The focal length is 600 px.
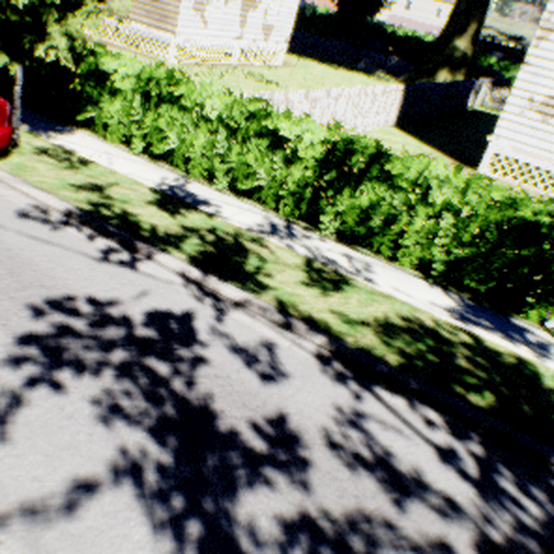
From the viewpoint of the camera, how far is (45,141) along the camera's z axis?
11591mm

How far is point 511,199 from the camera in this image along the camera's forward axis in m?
9.27

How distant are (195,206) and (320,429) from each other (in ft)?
18.1

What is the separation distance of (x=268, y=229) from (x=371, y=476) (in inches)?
217

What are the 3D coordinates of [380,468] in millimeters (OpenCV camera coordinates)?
(973, 1842, 5832)

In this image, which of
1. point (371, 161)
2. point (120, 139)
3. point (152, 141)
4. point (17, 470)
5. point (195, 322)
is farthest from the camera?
point (120, 139)

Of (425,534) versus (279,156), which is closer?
(425,534)

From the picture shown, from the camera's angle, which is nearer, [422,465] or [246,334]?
[422,465]

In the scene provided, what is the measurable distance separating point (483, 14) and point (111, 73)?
3050 centimetres

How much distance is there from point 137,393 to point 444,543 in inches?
121

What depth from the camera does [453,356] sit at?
8016mm

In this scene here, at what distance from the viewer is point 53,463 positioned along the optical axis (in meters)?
4.76

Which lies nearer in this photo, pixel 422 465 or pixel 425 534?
pixel 425 534

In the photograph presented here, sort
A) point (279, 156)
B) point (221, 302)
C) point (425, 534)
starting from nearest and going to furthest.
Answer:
point (425, 534)
point (221, 302)
point (279, 156)

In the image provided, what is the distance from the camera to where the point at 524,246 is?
944 cm

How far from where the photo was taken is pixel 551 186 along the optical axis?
2054 centimetres

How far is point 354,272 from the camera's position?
9684mm

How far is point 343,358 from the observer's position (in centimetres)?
747

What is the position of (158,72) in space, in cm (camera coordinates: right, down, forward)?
(-238, -404, 1168)

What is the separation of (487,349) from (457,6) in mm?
33148

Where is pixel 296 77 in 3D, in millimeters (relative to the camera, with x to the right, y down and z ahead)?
(861, -9869, 29947)

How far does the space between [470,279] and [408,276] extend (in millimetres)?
1106

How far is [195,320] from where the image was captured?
733cm
